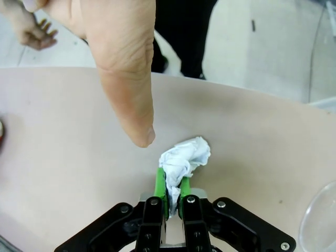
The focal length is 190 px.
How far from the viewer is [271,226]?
0.08 meters

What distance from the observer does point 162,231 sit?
0.09 meters

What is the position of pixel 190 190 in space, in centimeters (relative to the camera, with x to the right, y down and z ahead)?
(1.6, 3.9, 12.1)

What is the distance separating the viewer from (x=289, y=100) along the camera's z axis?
153 mm

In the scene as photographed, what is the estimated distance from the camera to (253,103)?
158 millimetres

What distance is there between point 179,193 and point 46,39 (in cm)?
41.6

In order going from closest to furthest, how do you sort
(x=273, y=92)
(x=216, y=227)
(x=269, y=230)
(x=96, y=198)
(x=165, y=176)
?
(x=269, y=230) → (x=216, y=227) → (x=165, y=176) → (x=96, y=198) → (x=273, y=92)

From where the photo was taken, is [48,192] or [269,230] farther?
[48,192]

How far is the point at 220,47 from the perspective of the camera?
1.02 m

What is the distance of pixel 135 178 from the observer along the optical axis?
0.17 meters

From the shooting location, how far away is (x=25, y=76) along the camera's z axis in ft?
0.63

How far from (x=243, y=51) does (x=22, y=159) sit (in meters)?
1.14

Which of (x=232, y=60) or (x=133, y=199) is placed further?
(x=232, y=60)

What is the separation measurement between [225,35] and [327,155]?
1069 millimetres

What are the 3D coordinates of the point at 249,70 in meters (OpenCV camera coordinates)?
(0.469, -0.346, 0.996)

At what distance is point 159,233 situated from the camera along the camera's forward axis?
82 mm

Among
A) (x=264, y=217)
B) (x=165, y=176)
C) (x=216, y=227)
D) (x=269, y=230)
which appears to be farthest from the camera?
(x=264, y=217)

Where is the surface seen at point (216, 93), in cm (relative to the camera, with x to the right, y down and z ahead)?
(4.3, -3.2, 16.2)

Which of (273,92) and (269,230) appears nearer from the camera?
(269,230)

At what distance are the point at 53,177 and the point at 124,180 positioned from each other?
8.7 centimetres

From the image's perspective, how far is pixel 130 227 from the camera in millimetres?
97

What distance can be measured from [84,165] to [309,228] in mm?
248

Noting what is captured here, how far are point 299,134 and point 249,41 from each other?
1067 mm
